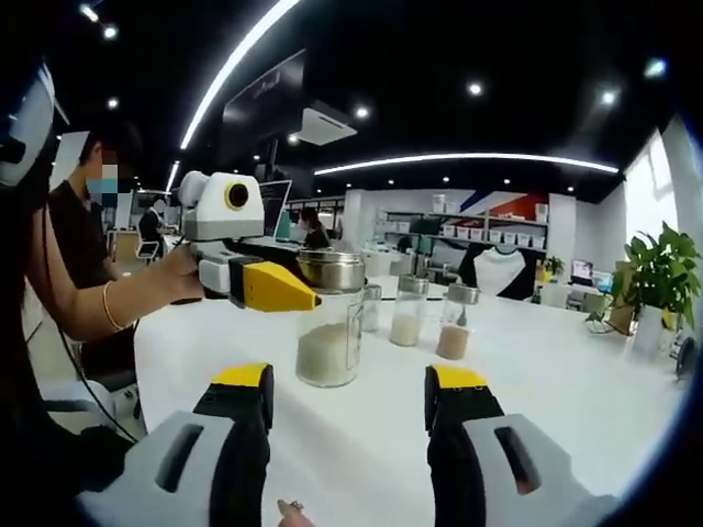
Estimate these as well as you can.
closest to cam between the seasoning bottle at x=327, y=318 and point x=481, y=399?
Point x=481, y=399
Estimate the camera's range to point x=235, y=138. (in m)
0.83 m
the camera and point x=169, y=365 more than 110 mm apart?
Yes
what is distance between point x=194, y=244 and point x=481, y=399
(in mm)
218 mm
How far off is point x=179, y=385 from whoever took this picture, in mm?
182 mm
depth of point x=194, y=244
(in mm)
166 mm
